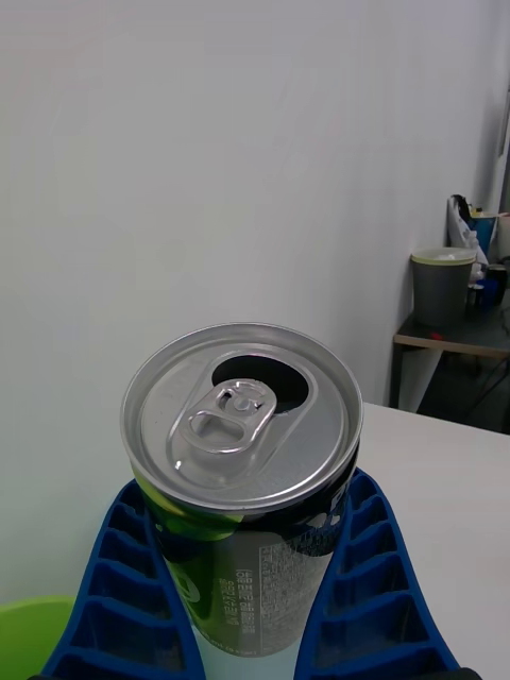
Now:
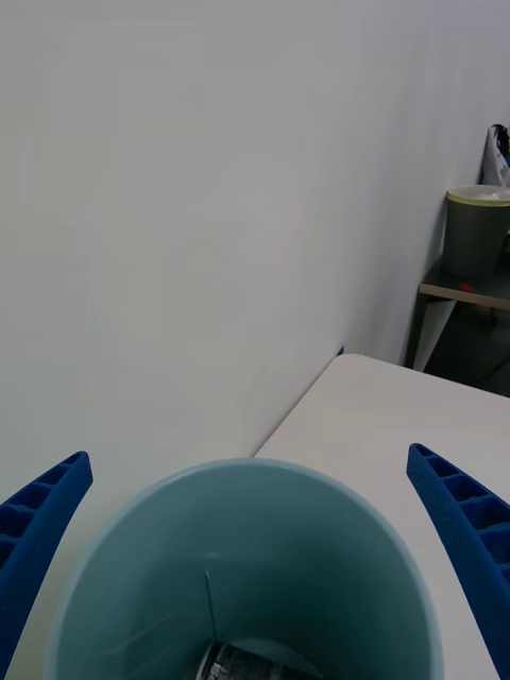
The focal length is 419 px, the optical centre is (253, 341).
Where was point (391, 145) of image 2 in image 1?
[345, 223]
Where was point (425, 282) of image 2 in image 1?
[399, 333]
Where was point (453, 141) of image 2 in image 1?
[409, 214]
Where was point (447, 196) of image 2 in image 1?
[411, 258]
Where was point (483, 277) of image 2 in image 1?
[452, 327]
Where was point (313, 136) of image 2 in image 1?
[274, 226]
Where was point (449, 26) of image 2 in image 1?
[387, 132]
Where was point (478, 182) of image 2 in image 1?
[445, 244]
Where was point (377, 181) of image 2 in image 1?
[336, 252]
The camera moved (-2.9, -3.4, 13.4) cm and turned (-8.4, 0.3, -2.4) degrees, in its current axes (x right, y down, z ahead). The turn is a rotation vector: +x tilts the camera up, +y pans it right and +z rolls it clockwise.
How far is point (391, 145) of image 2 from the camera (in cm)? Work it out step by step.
Same point in image 1: (345, 223)
Lens distortion: small
Without the rotation = (345, 223) rotated by (8.4, -0.3, 2.4) degrees = (354, 158)
Shift in x = 354 - 391 = -37 px
Pixels from centre = 354 - 253 = 101 px
Depth = (focal length * move right - pixels from centre * move ahead) / shift = (419 * (-2.9) - 101 * 13.4) / (-37) = (-1215.1 - 1353.4) / (-37) = -2568.5 / (-37) = 69.4 cm
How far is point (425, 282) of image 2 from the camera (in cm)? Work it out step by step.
Same point in image 1: (399, 333)
Lens distortion: small
Without the rotation = (399, 333) rotated by (8.4, -0.3, 2.4) degrees = (400, 277)
Shift in x = 400 - 425 = -25 px
Pixels from centre = 400 - 253 = 147 px
Depth = (focal length * move right - pixels from centre * move ahead) / shift = (419 * (-2.9) - 147 * 13.4) / (-25) = (-1215.1 - 1969.8) / (-25) = -3184.9 / (-25) = 127.4 cm
